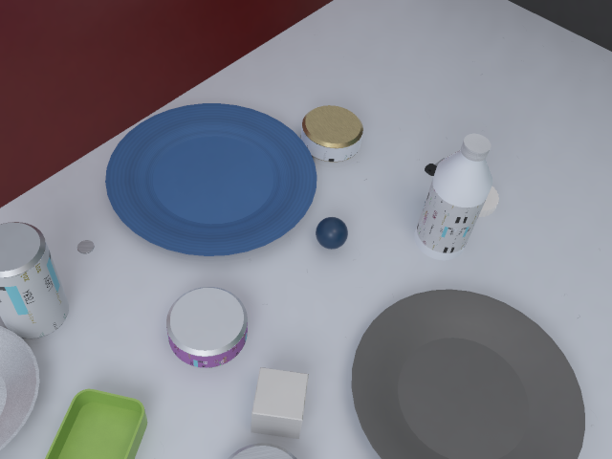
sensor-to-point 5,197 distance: 101 centimeters
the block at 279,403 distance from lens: 64 centimeters
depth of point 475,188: 73 centimeters
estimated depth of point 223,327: 70 centimeters
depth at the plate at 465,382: 71 centimeters
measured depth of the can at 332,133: 90 centimeters
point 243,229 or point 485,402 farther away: point 243,229
